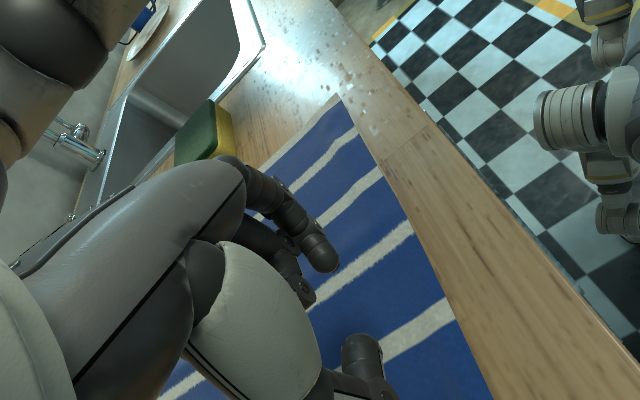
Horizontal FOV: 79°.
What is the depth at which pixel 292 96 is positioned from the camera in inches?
14.79

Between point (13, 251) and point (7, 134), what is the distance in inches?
17.86

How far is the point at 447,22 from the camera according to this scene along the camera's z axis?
1.71 metres

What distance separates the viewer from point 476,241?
185 millimetres

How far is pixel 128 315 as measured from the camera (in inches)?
2.27

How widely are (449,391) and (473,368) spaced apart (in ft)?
0.05

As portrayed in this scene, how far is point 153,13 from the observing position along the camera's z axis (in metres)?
1.15

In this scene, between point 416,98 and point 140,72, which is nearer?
point 140,72

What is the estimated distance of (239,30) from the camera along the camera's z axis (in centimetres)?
57.5

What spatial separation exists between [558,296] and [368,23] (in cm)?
224.9

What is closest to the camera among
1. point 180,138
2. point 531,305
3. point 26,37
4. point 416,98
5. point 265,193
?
point 265,193

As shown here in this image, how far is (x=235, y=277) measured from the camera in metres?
0.08

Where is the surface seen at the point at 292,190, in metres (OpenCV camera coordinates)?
(-0.021, -0.007, 0.304)

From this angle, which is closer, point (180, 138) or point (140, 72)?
point (180, 138)

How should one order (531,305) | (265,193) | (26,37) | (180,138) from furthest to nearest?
(180,138), (26,37), (531,305), (265,193)

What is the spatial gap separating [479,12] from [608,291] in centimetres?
120.8

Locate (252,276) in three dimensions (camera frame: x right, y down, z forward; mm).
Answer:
(-14, 15, 78)

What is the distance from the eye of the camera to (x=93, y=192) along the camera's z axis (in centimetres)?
72.2

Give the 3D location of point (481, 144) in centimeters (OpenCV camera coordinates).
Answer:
(54.2, -18.6, 130.6)

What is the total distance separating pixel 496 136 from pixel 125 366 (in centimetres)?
138.9

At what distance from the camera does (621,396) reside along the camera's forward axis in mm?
128

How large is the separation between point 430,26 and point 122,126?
1.45 meters

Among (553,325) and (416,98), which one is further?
(416,98)
